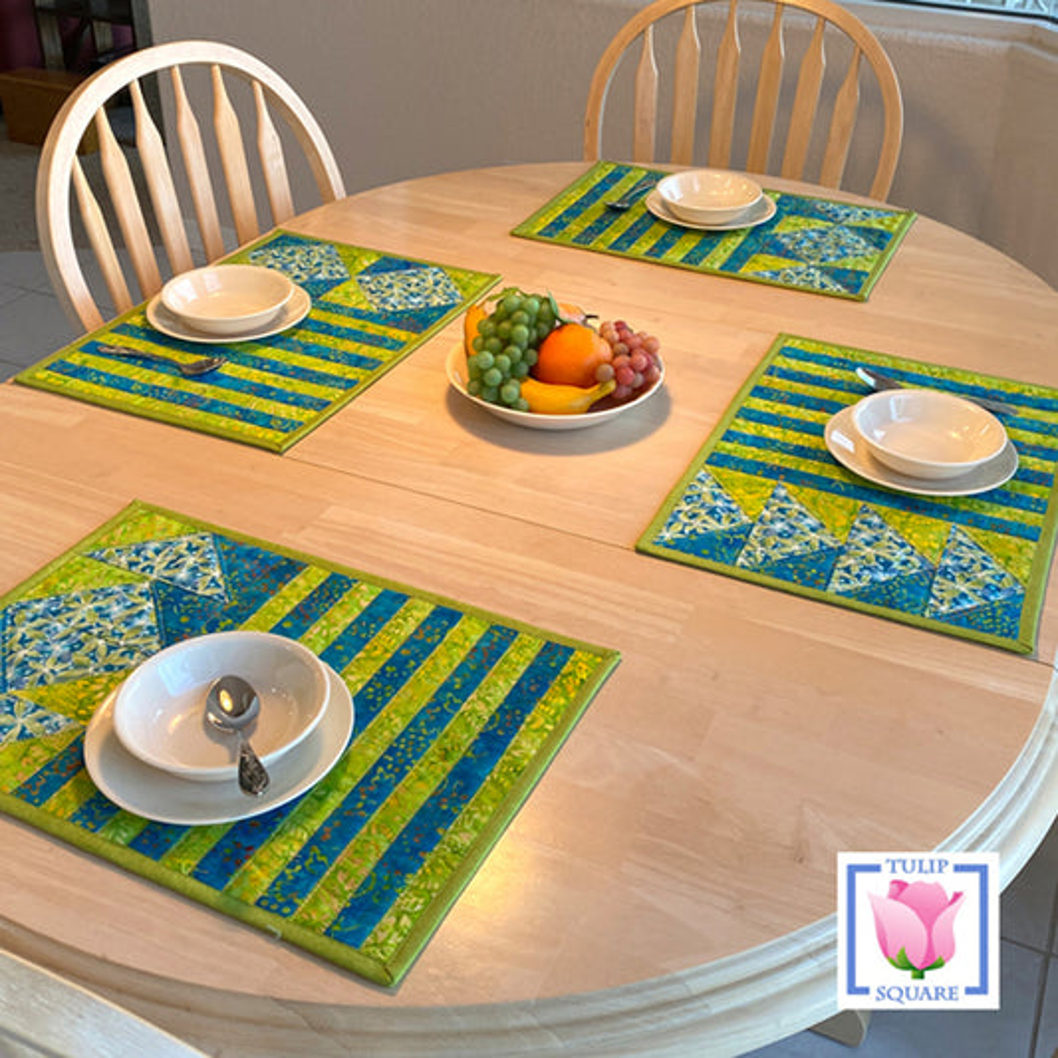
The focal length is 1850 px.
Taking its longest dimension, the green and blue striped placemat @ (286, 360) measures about 49 cm.
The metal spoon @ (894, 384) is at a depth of 177 cm.
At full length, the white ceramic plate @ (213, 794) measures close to 18 cm.
